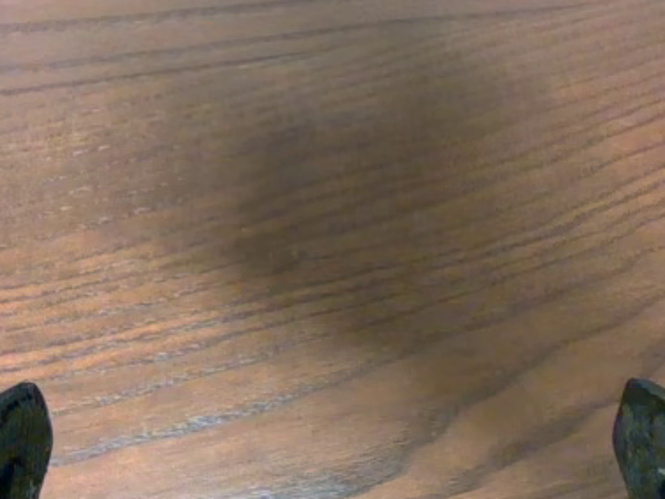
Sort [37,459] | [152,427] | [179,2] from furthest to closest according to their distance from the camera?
[179,2], [152,427], [37,459]

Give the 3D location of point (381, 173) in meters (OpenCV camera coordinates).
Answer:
(0.021, -0.032, 0.239)

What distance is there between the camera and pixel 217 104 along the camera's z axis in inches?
9.53

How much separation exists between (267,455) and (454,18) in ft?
0.67

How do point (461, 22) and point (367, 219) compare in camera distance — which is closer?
point (367, 219)

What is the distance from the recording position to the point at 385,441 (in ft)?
0.70

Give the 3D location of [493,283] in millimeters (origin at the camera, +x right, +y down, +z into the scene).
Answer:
(64, 13, 230)

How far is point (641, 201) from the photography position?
24.1 centimetres

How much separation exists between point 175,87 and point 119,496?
0.16 meters

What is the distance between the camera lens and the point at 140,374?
0.704 ft

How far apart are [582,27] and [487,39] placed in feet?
0.15

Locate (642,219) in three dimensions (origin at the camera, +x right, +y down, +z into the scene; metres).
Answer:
(0.129, -0.013, 0.239)

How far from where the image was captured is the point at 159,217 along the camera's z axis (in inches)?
9.02

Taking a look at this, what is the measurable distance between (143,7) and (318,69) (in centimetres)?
8.4

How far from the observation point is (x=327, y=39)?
25.2cm

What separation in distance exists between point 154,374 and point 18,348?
2.07 inches

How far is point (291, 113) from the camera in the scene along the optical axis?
0.798 feet

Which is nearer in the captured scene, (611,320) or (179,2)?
(611,320)

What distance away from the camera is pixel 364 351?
0.22 m

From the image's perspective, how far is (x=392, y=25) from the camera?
0.839ft

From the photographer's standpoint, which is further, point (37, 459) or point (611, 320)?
point (611, 320)

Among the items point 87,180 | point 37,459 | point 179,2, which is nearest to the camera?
point 37,459

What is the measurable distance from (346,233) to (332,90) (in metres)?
0.07
